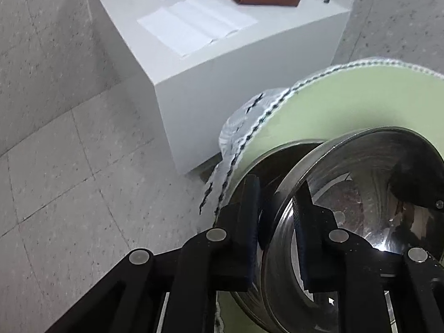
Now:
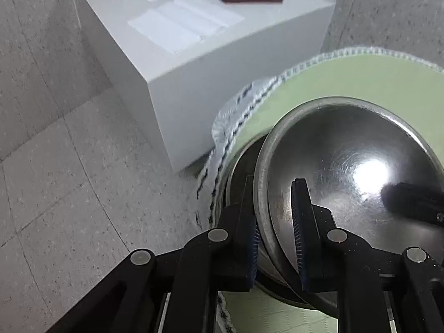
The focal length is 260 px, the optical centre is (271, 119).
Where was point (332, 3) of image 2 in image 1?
[347, 9]
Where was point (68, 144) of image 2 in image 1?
[74, 138]
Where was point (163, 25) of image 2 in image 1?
[174, 25]
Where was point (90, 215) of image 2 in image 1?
[93, 211]
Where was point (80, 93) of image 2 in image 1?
[89, 87]
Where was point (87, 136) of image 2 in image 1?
[93, 131]
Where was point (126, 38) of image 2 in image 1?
[135, 37]
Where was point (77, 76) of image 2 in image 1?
[86, 70]
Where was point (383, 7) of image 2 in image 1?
[400, 16]
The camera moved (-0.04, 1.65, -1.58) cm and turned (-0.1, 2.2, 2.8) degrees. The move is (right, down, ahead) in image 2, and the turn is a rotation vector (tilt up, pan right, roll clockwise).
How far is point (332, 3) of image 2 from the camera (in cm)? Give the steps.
In image 1: (347, 9)
Lens distortion: too large to triangulate
Estimated depth ≈ 73.9 cm
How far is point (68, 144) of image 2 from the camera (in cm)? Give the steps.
In image 1: (74, 138)
Lens distortion: too large to triangulate
Estimated depth ≈ 100.8 cm
